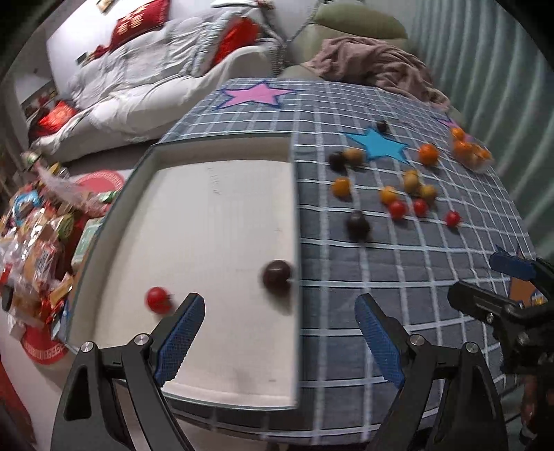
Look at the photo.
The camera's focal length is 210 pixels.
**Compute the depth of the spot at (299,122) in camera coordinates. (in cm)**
34.4 cm.

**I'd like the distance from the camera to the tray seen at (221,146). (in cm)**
26.8 cm.

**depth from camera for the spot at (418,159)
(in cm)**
29.3 cm.

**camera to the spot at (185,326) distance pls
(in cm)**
8.4 cm.

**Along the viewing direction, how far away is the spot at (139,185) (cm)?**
23.8 cm.

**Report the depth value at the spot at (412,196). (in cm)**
24.1 cm.

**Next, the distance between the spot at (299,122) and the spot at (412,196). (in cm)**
23.1 cm.

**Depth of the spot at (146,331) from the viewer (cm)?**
14.9 cm.

